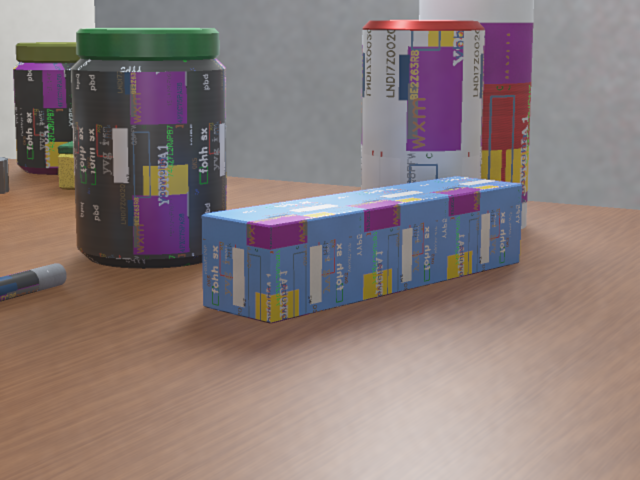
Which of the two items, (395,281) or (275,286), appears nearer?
(275,286)

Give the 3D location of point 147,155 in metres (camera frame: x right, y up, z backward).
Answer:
(-0.084, 0.041, -0.597)

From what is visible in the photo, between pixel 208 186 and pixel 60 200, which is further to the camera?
pixel 60 200

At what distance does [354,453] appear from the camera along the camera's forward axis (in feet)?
1.170

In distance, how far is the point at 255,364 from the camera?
0.447 m

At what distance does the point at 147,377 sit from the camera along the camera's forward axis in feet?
1.412

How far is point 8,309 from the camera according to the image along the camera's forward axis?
0.528 metres

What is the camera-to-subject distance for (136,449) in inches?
14.14

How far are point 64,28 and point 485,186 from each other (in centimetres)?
326.9

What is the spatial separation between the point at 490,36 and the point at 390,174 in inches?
4.27

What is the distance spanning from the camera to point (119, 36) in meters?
0.591

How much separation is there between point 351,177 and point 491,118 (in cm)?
57.8

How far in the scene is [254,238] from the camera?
0.504 metres

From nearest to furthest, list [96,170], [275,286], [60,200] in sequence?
[275,286] → [96,170] → [60,200]

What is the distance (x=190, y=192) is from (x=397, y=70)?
0.127 m

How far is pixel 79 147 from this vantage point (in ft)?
2.014

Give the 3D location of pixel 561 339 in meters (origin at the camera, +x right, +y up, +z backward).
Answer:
(0.095, -0.039, -0.482)

